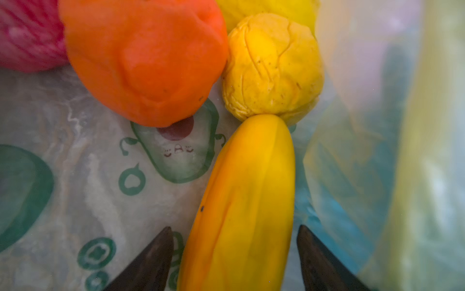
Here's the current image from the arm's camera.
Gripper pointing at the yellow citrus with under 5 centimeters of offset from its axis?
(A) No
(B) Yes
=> (A) No
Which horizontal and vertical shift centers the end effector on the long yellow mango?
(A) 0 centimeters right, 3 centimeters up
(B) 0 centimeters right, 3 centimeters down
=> (A) 0 centimeters right, 3 centimeters up
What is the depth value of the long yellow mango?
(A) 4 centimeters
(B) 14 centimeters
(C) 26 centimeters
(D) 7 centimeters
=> (D) 7 centimeters
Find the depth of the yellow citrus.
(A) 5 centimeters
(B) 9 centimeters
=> (B) 9 centimeters
